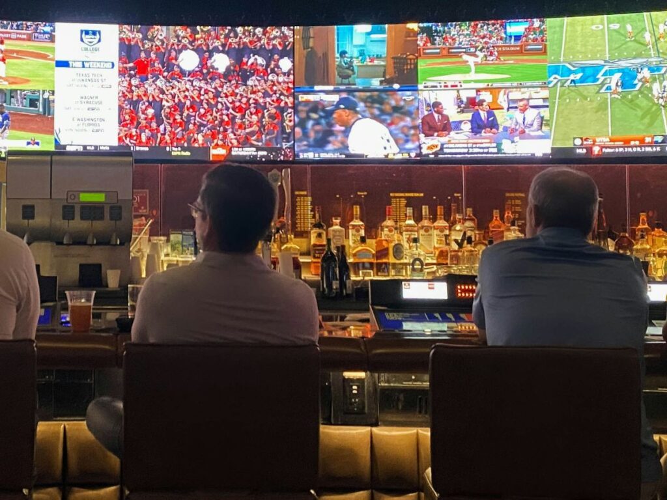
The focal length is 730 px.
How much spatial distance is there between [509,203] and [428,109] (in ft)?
2.45

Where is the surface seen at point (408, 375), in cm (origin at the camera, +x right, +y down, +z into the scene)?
(24, 40, 231)

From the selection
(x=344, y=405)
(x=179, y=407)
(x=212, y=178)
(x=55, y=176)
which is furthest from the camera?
(x=55, y=176)

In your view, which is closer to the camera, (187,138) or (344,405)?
(344,405)

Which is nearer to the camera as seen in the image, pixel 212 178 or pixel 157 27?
pixel 212 178

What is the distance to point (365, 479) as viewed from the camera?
7.41 feet

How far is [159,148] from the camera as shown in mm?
4109

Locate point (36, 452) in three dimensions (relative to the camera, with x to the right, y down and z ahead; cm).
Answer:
(-92, 63, 226)

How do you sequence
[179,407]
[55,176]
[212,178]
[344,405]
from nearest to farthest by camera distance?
[179,407]
[212,178]
[344,405]
[55,176]

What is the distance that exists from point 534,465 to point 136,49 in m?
3.52

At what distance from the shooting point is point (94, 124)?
4.11 metres

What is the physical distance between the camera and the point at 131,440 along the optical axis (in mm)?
1367

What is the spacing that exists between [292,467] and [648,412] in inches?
54.0

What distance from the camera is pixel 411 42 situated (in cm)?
411

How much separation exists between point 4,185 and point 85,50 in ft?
3.09

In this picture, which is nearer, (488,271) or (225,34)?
(488,271)

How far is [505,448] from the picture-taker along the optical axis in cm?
135

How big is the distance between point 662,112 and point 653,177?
0.41 metres

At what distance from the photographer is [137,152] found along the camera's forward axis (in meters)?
4.12

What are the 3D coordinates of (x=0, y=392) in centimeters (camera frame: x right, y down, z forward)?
(-64, 28, 140)

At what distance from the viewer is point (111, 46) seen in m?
4.13

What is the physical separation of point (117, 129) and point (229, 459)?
10.3ft

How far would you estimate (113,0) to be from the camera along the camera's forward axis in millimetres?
4199
